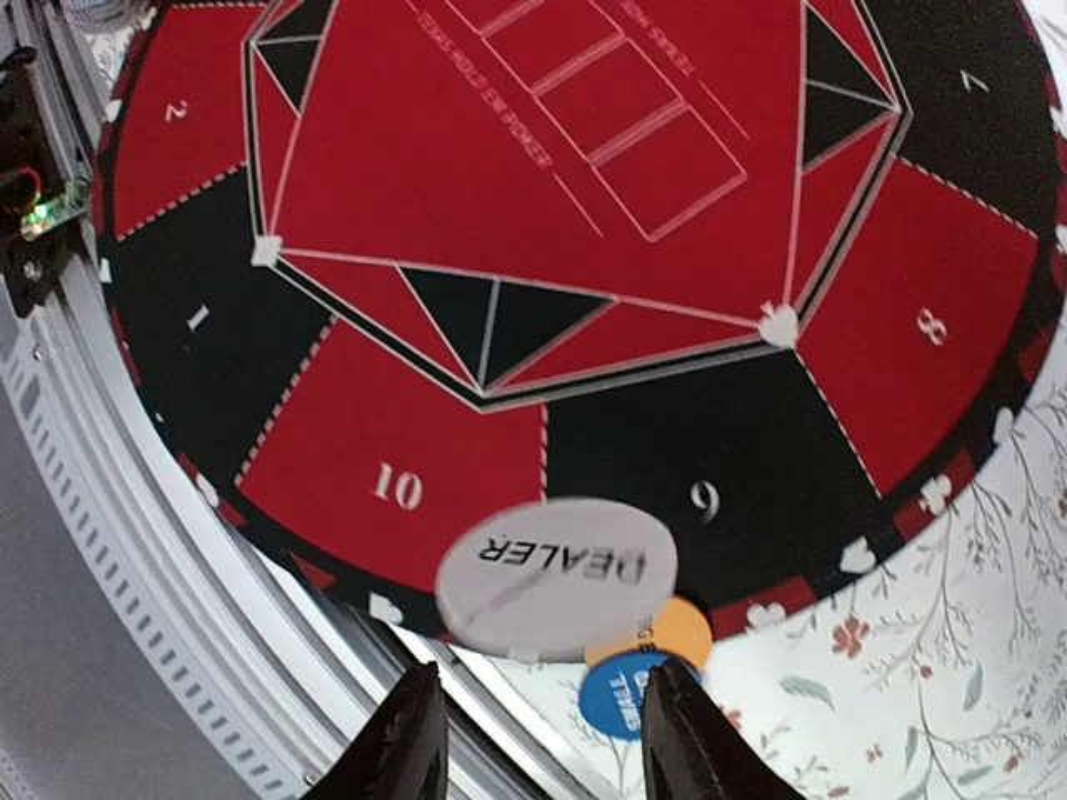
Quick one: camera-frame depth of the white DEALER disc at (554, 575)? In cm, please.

20.1 cm

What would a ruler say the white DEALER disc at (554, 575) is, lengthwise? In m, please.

0.090 m

